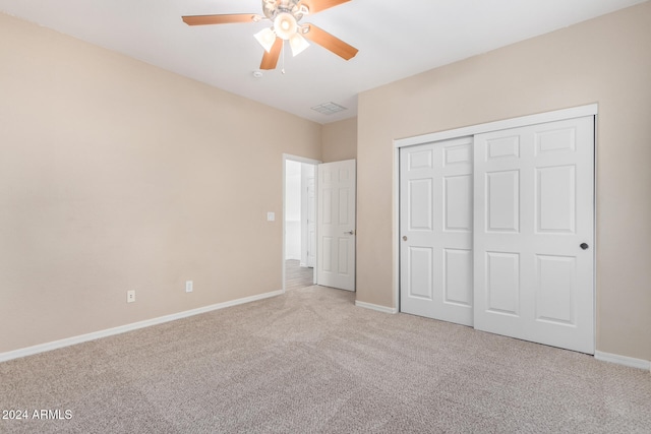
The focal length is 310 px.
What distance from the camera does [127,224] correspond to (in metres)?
3.14

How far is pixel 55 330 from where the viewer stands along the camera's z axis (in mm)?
2703

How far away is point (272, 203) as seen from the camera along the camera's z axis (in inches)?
180

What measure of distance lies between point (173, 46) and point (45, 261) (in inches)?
87.8

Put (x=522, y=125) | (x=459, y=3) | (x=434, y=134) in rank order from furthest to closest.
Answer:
(x=434, y=134) > (x=522, y=125) > (x=459, y=3)

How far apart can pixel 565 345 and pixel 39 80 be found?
5025mm

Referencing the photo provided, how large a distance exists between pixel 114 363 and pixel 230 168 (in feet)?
8.01

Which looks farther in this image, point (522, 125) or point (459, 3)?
point (522, 125)

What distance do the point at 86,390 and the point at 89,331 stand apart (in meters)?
1.07

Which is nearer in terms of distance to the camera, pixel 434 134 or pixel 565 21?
pixel 565 21

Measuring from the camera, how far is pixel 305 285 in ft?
17.5

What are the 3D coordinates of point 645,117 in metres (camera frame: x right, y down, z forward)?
(2.40, -0.75, 2.35)

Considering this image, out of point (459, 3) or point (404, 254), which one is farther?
point (404, 254)

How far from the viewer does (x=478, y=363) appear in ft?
7.98

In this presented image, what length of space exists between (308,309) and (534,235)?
254 cm

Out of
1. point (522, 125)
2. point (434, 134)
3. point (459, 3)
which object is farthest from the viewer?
point (434, 134)

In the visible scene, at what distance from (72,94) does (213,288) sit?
7.93ft

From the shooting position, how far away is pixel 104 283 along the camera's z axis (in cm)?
298

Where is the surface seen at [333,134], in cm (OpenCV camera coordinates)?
(13, -138, 525)

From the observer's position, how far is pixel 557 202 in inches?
107

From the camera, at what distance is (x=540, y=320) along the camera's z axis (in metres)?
2.81

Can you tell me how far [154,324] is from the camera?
3312 millimetres

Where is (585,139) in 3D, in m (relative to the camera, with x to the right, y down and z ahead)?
(2.16, -0.64, 2.60)
